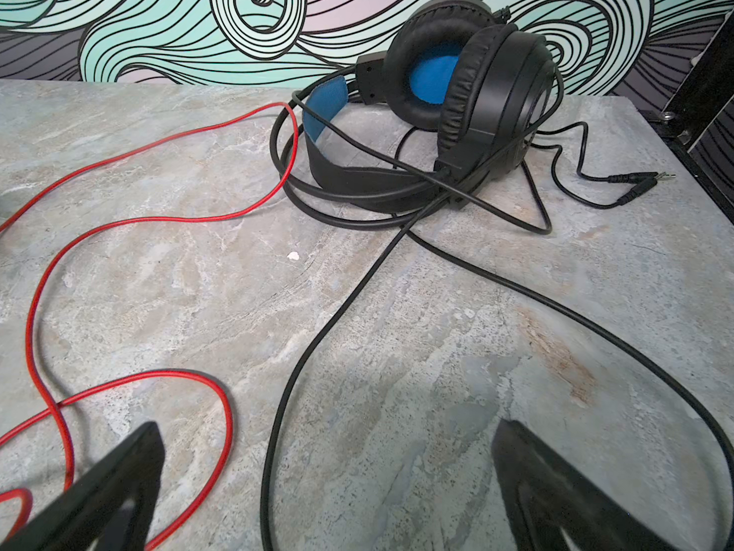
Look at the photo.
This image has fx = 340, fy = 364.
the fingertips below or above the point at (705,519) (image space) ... Above.
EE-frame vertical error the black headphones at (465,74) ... 8 cm up.
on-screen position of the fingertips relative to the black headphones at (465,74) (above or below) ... Below.
